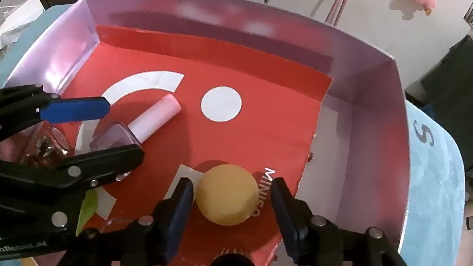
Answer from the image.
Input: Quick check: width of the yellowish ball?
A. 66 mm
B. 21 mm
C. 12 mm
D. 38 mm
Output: D
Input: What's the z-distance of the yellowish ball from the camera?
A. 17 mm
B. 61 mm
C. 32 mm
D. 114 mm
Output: D
